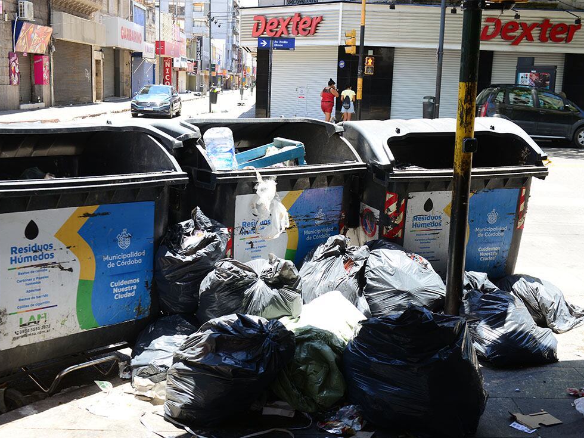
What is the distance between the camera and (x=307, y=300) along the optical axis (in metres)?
4.72

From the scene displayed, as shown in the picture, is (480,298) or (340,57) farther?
(340,57)

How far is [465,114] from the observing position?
4.30 meters

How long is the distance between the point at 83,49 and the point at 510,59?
2269 centimetres

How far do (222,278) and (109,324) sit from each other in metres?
0.77

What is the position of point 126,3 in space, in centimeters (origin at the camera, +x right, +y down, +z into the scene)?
(-1115, -1446, 4384)

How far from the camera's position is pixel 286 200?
5.03 meters

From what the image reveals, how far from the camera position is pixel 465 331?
11.5 feet

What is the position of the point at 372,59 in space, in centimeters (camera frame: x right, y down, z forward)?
(267, -532, 2188)

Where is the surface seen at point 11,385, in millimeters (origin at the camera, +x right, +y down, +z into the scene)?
(-1710, 1012, 3959)

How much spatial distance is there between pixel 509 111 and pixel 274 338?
58.1ft

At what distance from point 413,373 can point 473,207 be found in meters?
2.50

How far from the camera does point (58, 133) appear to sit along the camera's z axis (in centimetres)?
463

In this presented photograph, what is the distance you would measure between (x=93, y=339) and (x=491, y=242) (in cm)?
341

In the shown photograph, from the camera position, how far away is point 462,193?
4.44m

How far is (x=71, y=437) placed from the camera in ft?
10.8

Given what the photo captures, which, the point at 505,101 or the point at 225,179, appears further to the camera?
the point at 505,101

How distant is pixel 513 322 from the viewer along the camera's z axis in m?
4.43

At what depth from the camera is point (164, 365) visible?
394 centimetres

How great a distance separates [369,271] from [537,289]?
1578mm

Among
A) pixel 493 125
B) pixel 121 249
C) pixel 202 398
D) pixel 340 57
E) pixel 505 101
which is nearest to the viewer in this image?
pixel 202 398

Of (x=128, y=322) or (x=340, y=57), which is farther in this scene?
(x=340, y=57)

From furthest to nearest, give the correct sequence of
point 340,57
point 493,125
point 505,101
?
point 340,57 > point 505,101 > point 493,125
